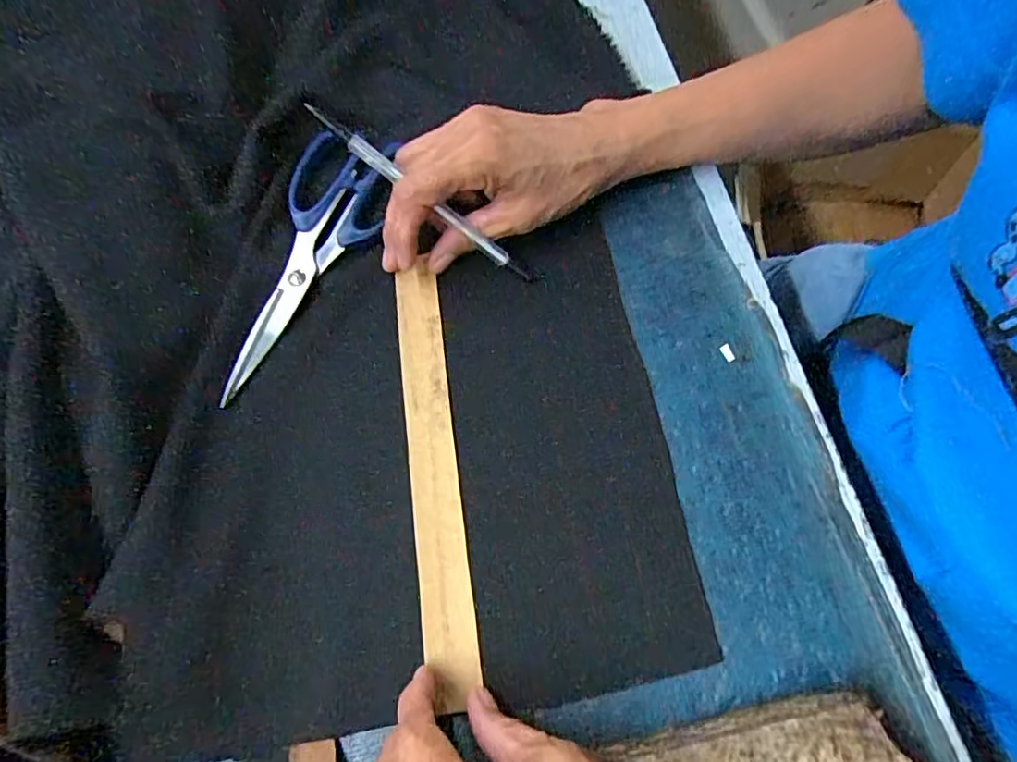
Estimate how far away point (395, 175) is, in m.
0.315
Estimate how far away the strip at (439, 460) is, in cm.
30.9
